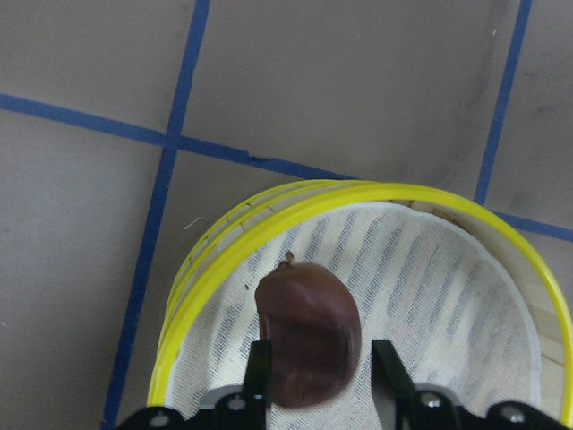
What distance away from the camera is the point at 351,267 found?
0.232 meters

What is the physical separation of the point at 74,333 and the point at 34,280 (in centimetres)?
4.6

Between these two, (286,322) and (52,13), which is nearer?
(286,322)

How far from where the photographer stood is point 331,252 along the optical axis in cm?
23.0

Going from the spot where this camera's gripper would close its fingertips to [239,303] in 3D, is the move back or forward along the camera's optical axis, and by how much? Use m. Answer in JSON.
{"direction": "forward", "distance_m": 0.063}

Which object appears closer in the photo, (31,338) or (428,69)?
(31,338)

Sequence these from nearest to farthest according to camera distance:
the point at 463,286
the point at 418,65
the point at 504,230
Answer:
the point at 504,230, the point at 463,286, the point at 418,65

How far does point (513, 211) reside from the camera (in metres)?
0.344

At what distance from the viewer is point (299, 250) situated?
227 millimetres

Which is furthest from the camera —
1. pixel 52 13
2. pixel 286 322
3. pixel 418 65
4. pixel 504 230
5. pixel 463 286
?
pixel 418 65

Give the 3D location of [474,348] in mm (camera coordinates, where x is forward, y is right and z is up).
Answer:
(249, 110, -81)

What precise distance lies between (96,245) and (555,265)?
37.0 centimetres

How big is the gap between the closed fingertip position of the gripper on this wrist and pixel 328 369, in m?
0.012

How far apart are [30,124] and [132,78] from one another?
0.073 meters

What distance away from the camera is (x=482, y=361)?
0.250 m

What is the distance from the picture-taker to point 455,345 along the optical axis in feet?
0.810

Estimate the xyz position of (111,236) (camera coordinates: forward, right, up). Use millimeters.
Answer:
(289, -125, -15)

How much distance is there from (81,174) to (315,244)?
0.171m

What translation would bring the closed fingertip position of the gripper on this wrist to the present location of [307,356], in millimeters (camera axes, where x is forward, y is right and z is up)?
(11, -5, -1)

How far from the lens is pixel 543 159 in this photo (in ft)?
1.133

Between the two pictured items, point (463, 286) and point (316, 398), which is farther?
point (463, 286)

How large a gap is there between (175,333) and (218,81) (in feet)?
0.602

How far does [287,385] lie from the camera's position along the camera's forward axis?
6.81 inches

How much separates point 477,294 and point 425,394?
150 millimetres

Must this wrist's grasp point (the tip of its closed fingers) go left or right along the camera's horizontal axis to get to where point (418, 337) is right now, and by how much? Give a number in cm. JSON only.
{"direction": "right", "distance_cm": 6.3}

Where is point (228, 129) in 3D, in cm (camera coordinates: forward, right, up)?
(29.8, -4.4, 6.1)

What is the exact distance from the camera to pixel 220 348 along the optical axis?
222 mm
